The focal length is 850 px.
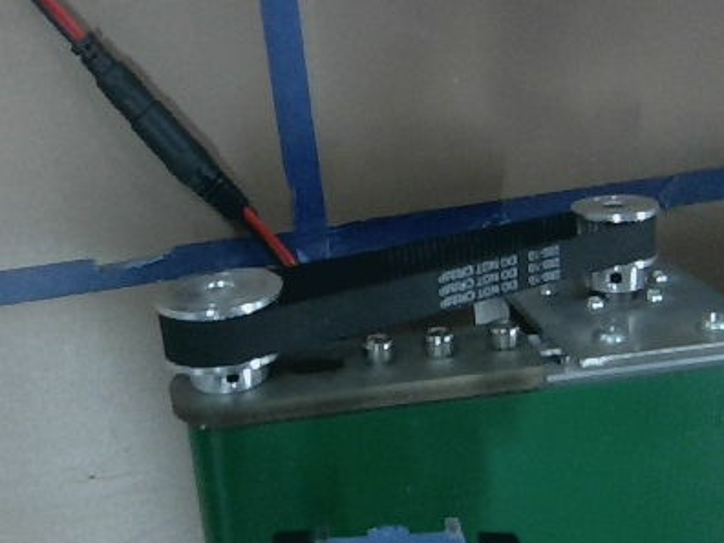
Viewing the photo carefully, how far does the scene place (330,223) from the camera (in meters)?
0.244

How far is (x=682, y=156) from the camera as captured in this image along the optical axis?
253 millimetres

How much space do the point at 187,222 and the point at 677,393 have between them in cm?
13.5

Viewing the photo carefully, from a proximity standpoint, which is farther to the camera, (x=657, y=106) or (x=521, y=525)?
(x=657, y=106)

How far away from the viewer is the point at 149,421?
0.842 feet

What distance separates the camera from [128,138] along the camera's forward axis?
230 mm

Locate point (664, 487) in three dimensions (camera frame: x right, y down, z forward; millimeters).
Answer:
(71, 51, 202)

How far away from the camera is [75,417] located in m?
0.253

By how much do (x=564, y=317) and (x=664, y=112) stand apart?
78 mm

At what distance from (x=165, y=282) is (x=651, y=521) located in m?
0.143

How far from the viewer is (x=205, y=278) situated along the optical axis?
0.622ft

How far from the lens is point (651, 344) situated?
0.196m

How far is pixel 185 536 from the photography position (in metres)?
0.271

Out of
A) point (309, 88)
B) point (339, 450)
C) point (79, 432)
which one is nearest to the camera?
point (339, 450)

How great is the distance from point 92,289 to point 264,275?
7.7 centimetres

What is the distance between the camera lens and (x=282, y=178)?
239 millimetres

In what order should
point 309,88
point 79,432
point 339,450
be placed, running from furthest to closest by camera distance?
point 79,432 > point 309,88 > point 339,450

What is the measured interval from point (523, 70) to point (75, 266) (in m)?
0.138

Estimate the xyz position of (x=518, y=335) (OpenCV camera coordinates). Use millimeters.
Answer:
(36, 15, 195)

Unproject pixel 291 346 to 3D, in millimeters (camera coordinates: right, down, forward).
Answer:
(-15, 16, 178)

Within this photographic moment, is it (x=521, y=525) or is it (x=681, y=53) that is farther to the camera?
(x=681, y=53)

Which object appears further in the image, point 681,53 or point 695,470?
point 681,53

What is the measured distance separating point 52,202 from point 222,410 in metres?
0.091
